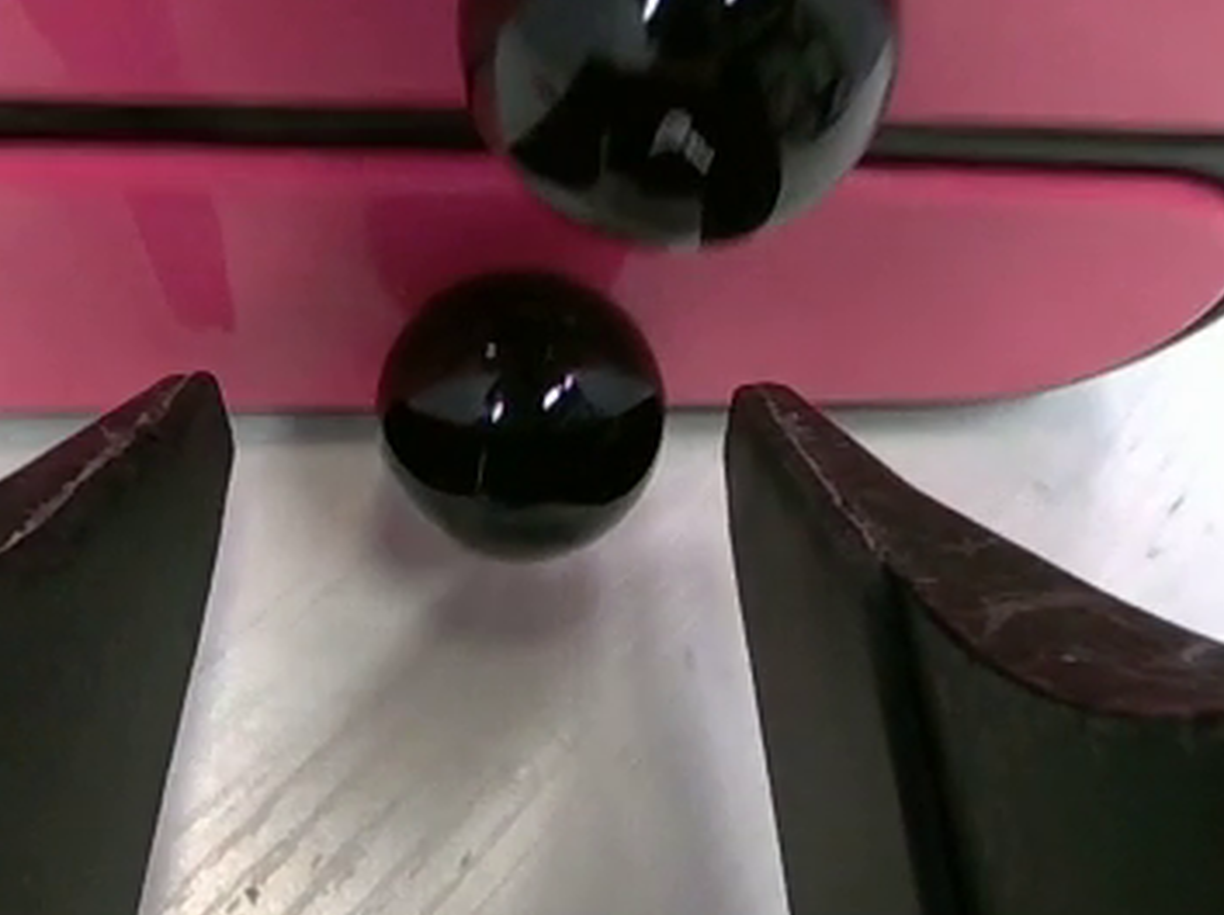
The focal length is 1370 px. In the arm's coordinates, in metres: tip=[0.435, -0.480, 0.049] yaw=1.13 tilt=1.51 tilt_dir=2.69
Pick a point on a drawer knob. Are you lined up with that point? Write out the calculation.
Drawer knob: pixel (521, 414)
Spot straight below the gripper: (469, 411)
Error right in the image ≈ 0.002 m
Error up in the image ≈ -0.010 m
Image right, in the arm's axes = (cos(yaw), sin(yaw)) = (cos(1.13), sin(1.13)) = (0.427, 0.904)
Image up, in the arm's axes = (-sin(yaw), cos(yaw)) = (-0.904, 0.427)
Move = error right × image right + error up × image up = 0.002 × (0.427, 0.904) + (-0.010) × (-0.904, 0.427) = (0.010, -0.002) m
Target = tip + move = (0.435, -0.480) + (0.010, -0.002) = (0.445, -0.482) m
Length of the move = √(0.010² + (-0.002)²) = 0.010 m
Lined up (within 0.02 m)? 0.010 < 0.02, so yes
